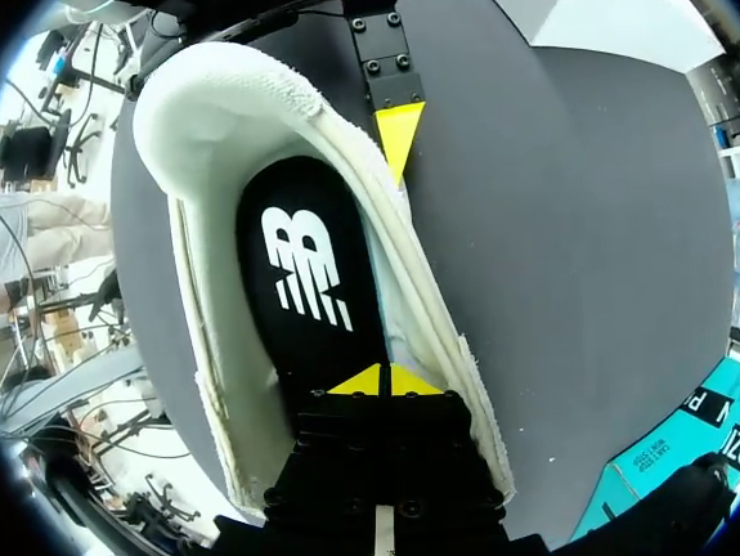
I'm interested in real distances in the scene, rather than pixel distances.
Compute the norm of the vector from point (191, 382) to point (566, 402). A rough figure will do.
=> 0.30 meters
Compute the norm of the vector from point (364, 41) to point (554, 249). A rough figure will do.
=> 0.15 meters
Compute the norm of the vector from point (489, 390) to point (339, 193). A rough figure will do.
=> 0.14 meters
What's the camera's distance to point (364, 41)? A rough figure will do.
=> 0.08 meters
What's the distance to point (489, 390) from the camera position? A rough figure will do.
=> 0.15 meters
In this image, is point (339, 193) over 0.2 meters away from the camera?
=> no
